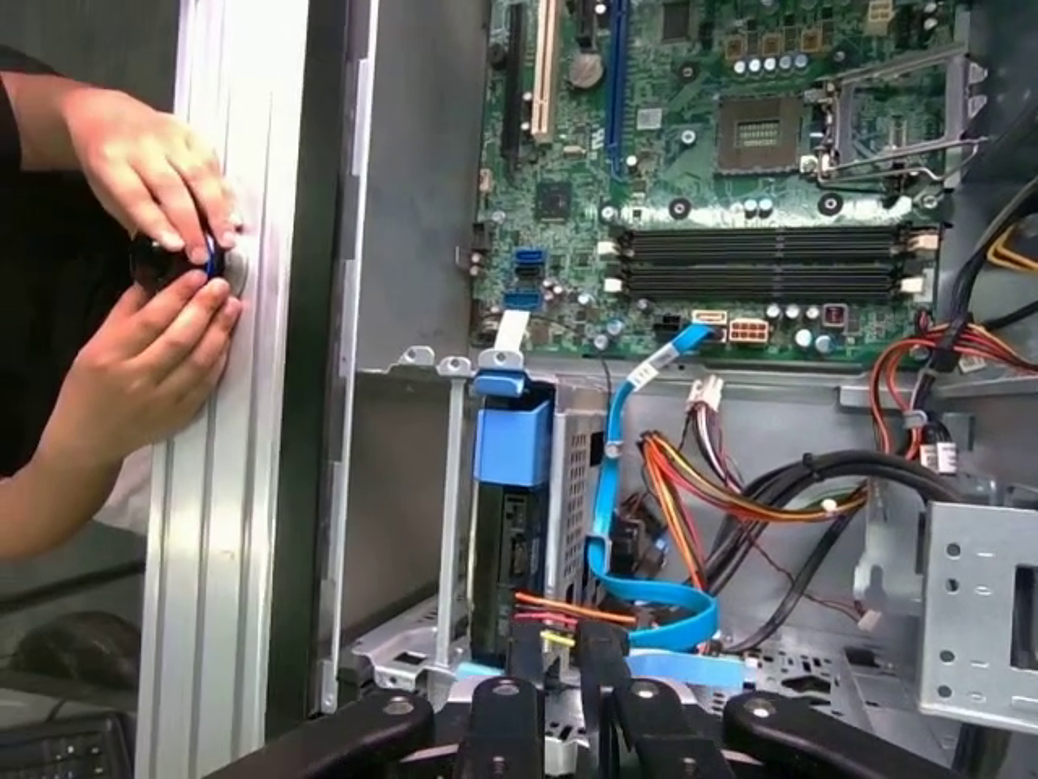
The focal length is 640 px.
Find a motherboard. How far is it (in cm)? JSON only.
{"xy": [737, 166], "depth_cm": 33.7}
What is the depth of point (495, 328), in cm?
37.6
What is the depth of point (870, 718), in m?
0.25
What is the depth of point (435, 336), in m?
0.36
